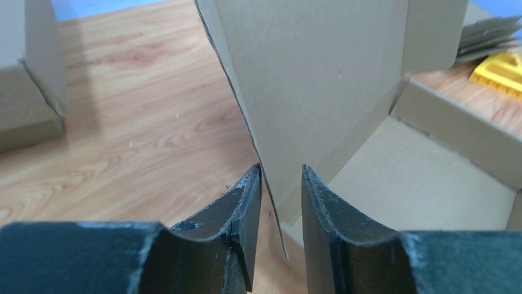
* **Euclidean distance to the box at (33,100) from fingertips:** 23.5 cm
